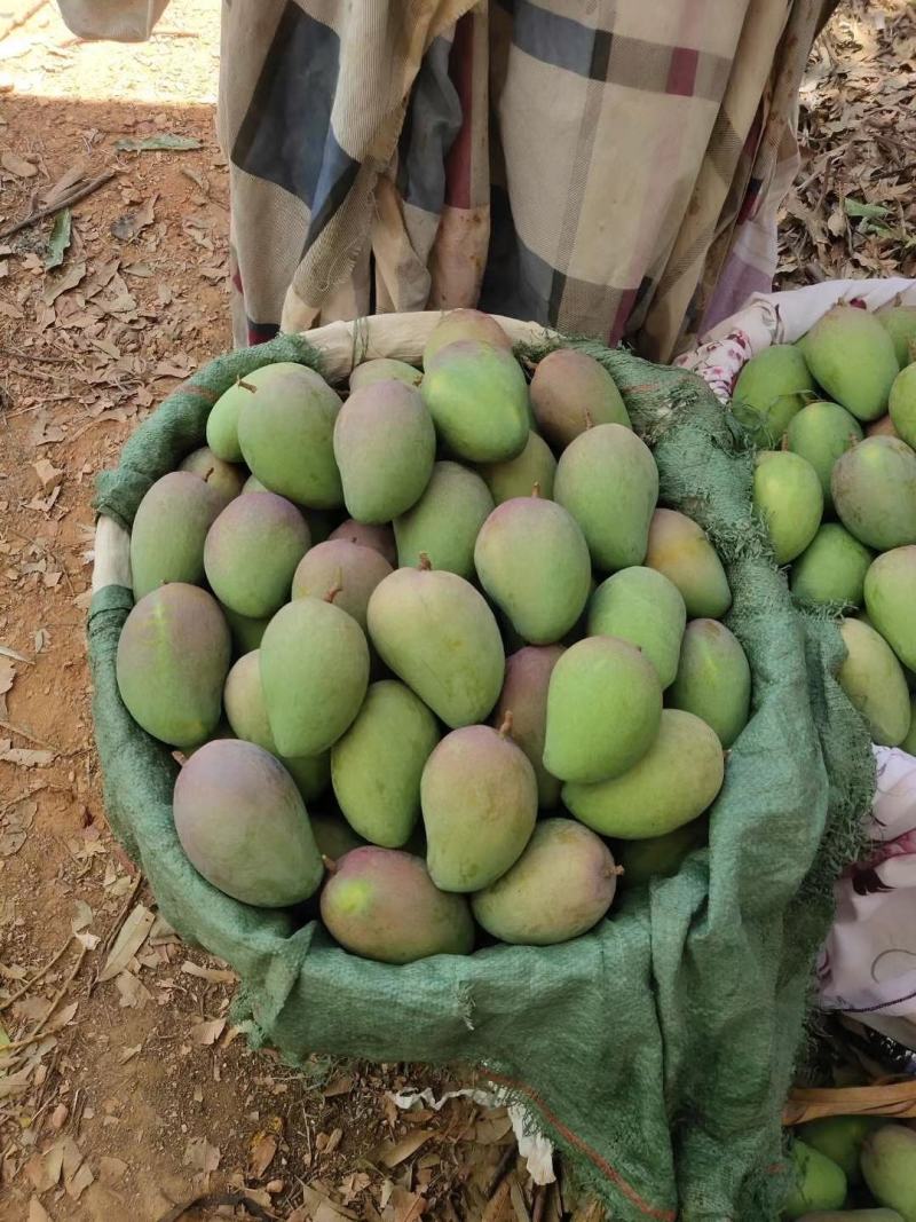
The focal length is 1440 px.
Looking at this photo, what's the depth of the pile of mango at <431, 648>? Answer in a sentence.
That's 971 mm.
Check whether the surface at <648, 960> lies at a greater depth than the surface at <808, 548>. Answer yes or no.
no
How far into the scene is the mango at <476, 806>, counting from the camera? Tell me briefly.
About 925 mm.
I'd like to know the distance between the mango at <476, 806> and the pile of mango at <431, 648>. Tell me briefly.
Somewhere around 115 mm.
Check whether the distance from the camera to the surface at <503, 1002> exceeds 500 mm. Answer yes or no.
yes
Between the surface at <808, 548> and the surface at <648, 960>, what's the distance? Tell me briefly.
About 447 mm, straight-line.
How far back from the lens is the surface at <321, 1033>? Answer in a sentence.
The surface at <321, 1033> sits about 962 mm away.
